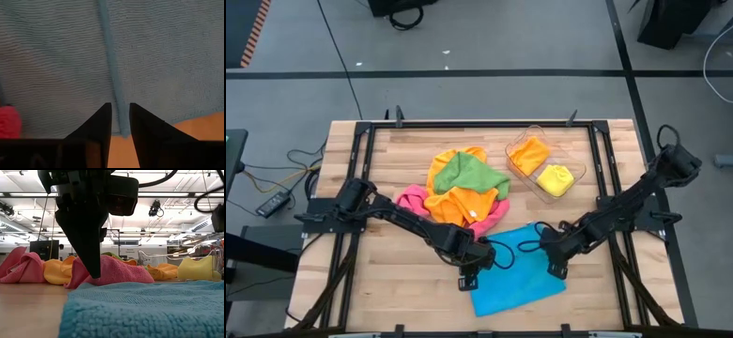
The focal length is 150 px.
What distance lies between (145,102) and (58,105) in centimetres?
7.5

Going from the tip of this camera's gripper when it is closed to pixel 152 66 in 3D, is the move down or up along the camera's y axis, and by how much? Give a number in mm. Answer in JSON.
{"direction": "up", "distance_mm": 36}

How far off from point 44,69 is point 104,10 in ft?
0.219

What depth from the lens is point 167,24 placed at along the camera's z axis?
0.439 ft

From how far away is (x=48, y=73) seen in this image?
0.383ft

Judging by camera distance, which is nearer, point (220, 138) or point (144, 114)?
point (144, 114)

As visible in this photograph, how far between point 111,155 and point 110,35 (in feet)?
0.343

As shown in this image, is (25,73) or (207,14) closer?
(25,73)

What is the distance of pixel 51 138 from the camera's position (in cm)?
12.2

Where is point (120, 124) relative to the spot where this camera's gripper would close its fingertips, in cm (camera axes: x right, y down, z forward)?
(0.0, 1.6, 2.4)

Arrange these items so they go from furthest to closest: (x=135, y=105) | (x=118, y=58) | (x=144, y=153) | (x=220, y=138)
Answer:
(x=220, y=138), (x=118, y=58), (x=135, y=105), (x=144, y=153)

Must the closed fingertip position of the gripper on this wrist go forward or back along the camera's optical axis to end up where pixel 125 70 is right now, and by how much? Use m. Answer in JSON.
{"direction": "forward", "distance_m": 0.020}

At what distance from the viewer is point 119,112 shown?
0.132m

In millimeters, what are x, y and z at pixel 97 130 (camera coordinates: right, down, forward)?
(-6, 20, 65)

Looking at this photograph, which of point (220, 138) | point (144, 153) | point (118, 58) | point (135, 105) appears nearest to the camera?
point (144, 153)

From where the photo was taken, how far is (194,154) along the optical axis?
41 millimetres

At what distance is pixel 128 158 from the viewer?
138 mm

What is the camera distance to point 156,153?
63 millimetres

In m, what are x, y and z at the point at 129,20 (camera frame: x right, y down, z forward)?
(0.014, -0.053, 0.126)

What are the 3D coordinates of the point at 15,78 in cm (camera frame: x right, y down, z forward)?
(-7.3, -0.4, 11.2)

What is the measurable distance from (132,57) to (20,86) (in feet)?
0.304

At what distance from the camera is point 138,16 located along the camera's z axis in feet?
0.417

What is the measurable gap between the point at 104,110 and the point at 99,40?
0.198 ft

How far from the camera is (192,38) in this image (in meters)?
0.140

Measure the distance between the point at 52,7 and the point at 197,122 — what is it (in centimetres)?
16.5

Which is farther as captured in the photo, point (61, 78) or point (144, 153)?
point (61, 78)

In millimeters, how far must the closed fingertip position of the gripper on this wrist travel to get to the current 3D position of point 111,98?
23
